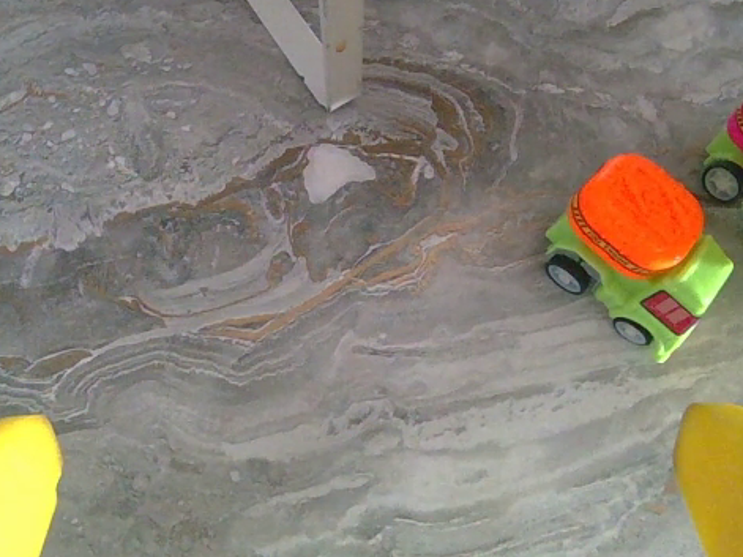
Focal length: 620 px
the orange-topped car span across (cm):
4.2
